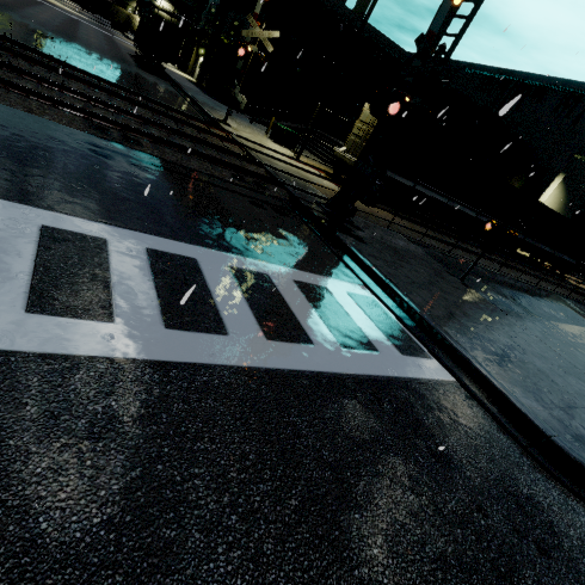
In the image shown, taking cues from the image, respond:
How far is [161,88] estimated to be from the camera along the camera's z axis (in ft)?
74.7

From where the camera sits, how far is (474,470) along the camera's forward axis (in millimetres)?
5015

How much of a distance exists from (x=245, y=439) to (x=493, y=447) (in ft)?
12.9

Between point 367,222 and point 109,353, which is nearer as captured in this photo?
point 109,353

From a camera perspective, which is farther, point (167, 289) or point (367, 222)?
point (367, 222)

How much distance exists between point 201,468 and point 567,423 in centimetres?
672

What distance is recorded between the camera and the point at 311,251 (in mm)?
9270

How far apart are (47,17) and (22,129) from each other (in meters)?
32.3

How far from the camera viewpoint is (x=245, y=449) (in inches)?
138

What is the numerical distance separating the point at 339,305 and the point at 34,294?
16.6 feet

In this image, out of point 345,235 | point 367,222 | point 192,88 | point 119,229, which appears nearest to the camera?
point 119,229

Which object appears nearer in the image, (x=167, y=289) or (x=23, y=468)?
(x=23, y=468)

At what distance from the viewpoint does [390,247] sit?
1263 centimetres

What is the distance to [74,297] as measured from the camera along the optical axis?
13.0 ft

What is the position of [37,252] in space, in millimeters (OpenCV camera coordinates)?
(-3039, -480, 4274)

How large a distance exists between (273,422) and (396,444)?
1.63m

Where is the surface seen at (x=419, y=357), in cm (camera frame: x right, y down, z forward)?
(222, 113, 708)

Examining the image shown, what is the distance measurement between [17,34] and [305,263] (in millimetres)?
18601

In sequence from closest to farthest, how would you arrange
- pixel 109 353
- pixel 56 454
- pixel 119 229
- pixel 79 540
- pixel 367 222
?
pixel 79 540, pixel 56 454, pixel 109 353, pixel 119 229, pixel 367 222

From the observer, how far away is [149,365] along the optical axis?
3.73m

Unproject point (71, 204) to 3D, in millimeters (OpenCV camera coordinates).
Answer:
(-3437, -1365, 5570)

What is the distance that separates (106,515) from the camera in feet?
8.19

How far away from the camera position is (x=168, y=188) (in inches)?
326
